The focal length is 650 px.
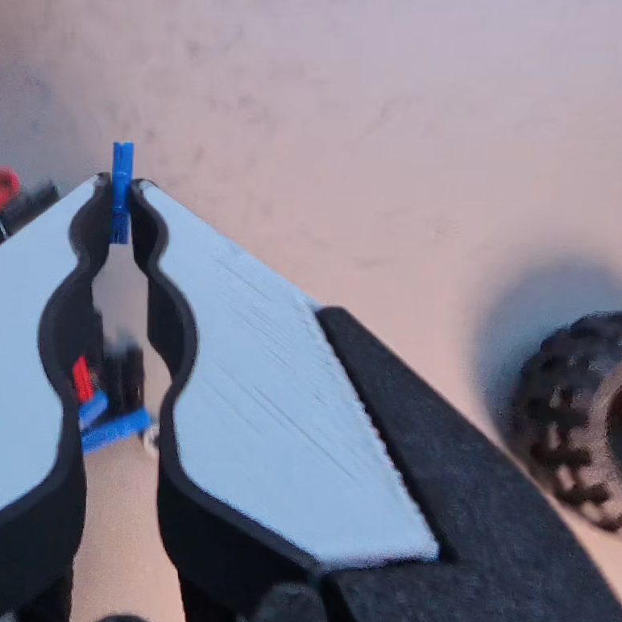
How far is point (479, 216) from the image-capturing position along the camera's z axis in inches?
7.99

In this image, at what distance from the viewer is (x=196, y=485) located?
0.237 ft

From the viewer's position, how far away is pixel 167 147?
0.17 meters

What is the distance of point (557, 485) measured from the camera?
0.19 metres

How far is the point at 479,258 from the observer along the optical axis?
0.666 feet

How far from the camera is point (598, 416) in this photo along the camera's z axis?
18.3cm

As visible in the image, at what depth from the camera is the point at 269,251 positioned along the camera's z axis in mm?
185
